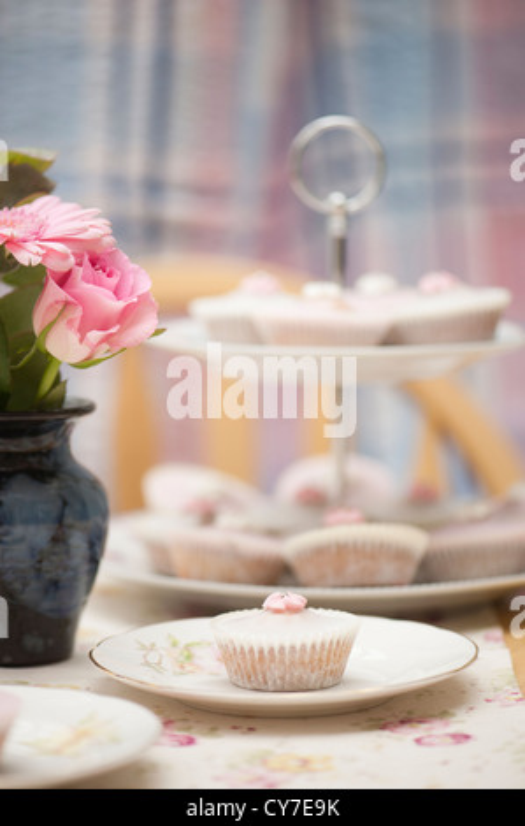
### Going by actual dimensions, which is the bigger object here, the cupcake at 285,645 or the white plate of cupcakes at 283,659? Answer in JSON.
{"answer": "white plate of cupcakes"}

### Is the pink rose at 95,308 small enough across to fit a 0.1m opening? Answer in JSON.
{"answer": true}

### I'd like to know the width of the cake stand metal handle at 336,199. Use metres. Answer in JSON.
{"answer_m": 0.055}

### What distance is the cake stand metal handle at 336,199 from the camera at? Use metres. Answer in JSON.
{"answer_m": 1.226}

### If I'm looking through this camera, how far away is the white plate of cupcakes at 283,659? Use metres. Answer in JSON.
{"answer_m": 0.893}

